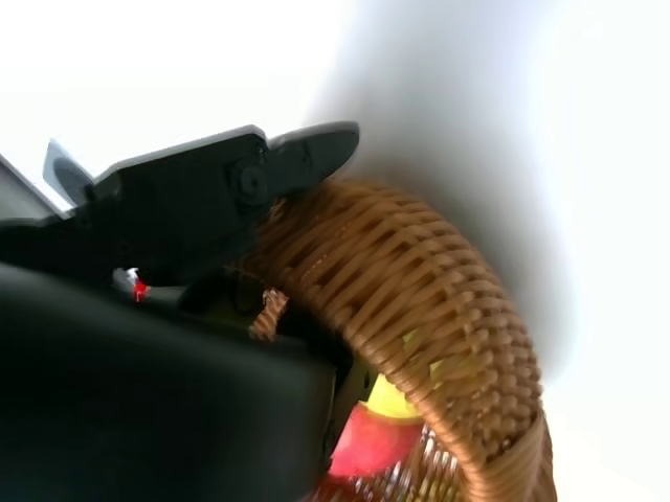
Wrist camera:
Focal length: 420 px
<question>How much depth separates the surface at x=372, y=337 from the surface at x=595, y=260 in cm? Return JSON.</question>
<answer>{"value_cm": 4}</answer>
<question>how far away is the surface at x=372, y=337 from the surface at x=610, y=206
Answer in cm. Return JSON.</question>
<answer>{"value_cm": 10}</answer>
<question>Could you estimate how far the surface at x=589, y=121 is from the camera in cm? Return JSON.</question>
<answer>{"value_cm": 13}</answer>
<question>Estimate the true distance between the surface at x=617, y=183 and the surface at x=380, y=348. Answer in cm. Return JSON.</question>
<answer>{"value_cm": 10}</answer>
